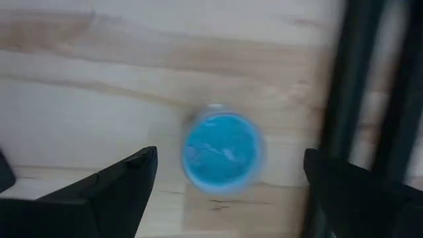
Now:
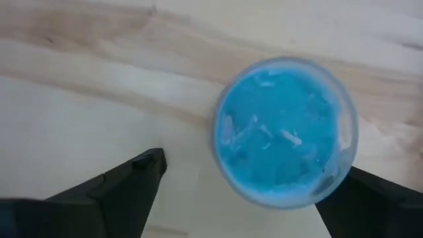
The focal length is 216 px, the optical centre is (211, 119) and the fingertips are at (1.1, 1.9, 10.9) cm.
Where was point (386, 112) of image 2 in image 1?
[283, 77]
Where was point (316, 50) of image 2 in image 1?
[228, 35]
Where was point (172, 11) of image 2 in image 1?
[108, 14]
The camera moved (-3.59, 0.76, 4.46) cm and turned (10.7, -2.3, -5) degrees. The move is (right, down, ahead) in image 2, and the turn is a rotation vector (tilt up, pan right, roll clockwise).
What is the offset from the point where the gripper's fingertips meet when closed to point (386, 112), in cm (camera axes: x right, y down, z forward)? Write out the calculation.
In image 1: (283, 77)
Lens distortion: small
Corrected for the turn = (283, 77) rotated by (-10.7, 2.3, 5) degrees = (293, 124)
Parallax in x = 293 − 386 = -93 px
Pixels from centre = 293 − 211 = 82 px
Depth = (focal length × move right − pixels from centre × move ahead) / parallax = (216 × (-3.59) − 82 × 4.46) / (-93) = (-775.44 − 365.72) / (-93) = -1141.16 / (-93) = 12.3 cm
Right of the camera = (x − centre x) × depth / focal length = (386 − 211) × 12.3 / 216 = 10.0 cm
Down from the camera = (y − centre y) × depth / focal length = (112 − 119) × 12.3 / 216 = -0.4 cm
Offset = (right, down, depth) − fingertips = (10.0, -0.4, 12.3) − (1.1, 1.9, 10.9) = (8.9, -2.3, 1.4) cm
Between the fingers? no
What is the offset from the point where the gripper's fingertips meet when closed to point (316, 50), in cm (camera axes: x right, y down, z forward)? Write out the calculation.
In image 1: (228, 35)
Lens distortion: small
Corrected for the turn = (228, 35) rotated by (-10.7, 2.3, 5) degrees = (241, 81)
Parallax in x = 241 − 316 = -75 px
Pixels from centre = 241 − 211 = 30 px
Depth = (focal length × move right − pixels from centre × move ahead) / parallax = (216 × (-3.59) − 30 × 4.46) / (-75) = (-775.44 − 133.8) / (-75) = -909.24 / (-75) = 12.1 cm
Right of the camera = (x − centre x) × depth / focal length = (316 − 211) × 12.1 / 216 = 5.9 cm
Down from the camera = (y − centre y) × depth / focal length = (50 − 119) × 12.1 / 216 = -3.9 cm
Offset = (right, down, depth) − fingertips = (5.9, -3.9, 12.1) − (1.1, 1.9, 10.9) = (4.8, -5.8, 1.2) cm
Between the fingers? no
